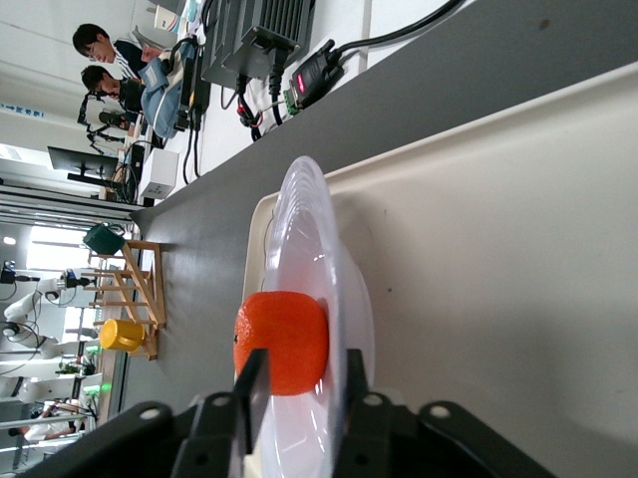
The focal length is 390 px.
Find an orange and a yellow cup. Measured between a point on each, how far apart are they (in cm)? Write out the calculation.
Orange: pixel (284, 323), depth ≈ 20.0 cm
Yellow cup: pixel (125, 336), depth ≈ 85.5 cm
Difference in the image plane ≈ 45.3 cm
Depth difference = 85.5 - 20.0 = 65.5 cm
Distance = √(difference in the image plane² + depth difference²) = √(45.3² + 65.5²) = 79.6 cm
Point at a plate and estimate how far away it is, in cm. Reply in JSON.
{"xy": [309, 261], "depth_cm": 26.3}
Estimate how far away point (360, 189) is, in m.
0.268
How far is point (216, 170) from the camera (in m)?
0.620
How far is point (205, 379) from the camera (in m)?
0.525
